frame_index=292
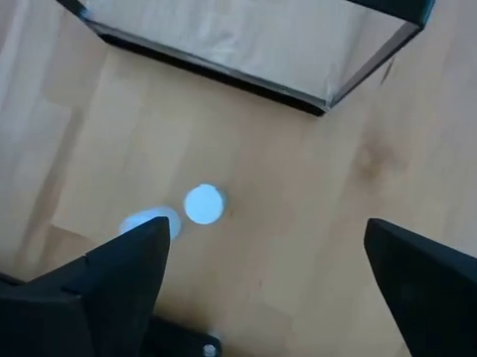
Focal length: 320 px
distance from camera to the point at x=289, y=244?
28.3 cm
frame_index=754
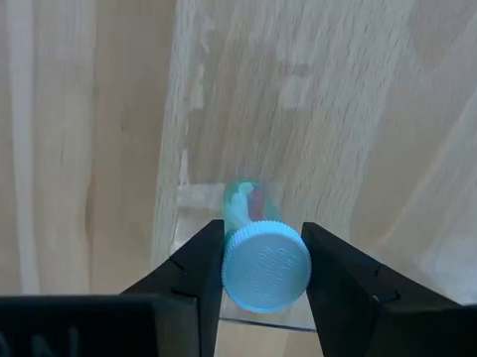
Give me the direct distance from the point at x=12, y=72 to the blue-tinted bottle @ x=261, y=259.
17.5 cm
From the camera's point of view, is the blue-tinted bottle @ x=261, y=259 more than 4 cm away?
yes
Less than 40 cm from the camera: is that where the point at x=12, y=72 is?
yes
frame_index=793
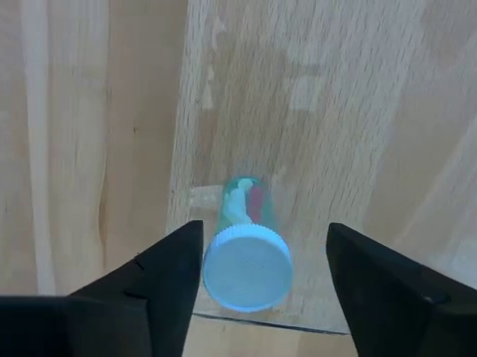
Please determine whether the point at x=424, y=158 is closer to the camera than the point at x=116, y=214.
yes
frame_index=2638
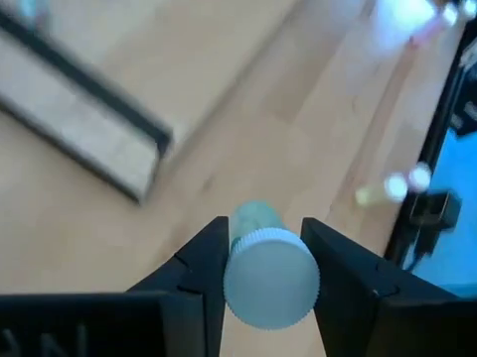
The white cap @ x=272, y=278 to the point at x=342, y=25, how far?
48.5 cm
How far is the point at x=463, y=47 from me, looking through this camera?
57.5 cm
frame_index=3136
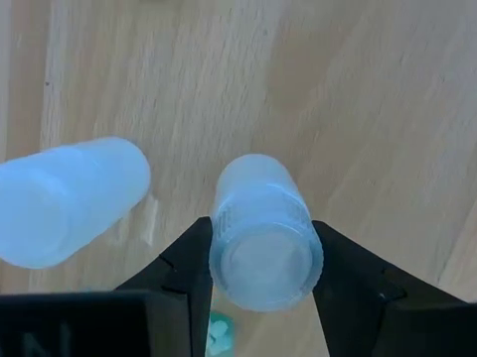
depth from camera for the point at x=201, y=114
14.0 cm
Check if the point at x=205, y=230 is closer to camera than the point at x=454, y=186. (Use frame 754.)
yes
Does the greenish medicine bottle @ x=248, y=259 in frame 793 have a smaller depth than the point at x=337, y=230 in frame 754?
yes
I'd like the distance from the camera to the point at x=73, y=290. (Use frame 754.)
21.8 cm
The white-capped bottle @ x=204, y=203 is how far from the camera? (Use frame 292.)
22.3 cm
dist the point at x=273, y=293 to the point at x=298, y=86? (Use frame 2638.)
36.8 cm
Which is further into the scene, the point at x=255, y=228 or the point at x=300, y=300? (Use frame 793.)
the point at x=300, y=300
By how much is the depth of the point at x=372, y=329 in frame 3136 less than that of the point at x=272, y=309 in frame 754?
3.4 cm
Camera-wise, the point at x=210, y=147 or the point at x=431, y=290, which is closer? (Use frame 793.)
the point at x=431, y=290
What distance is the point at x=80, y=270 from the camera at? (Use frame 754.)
21.3 cm
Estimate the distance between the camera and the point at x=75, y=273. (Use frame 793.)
21.7 cm
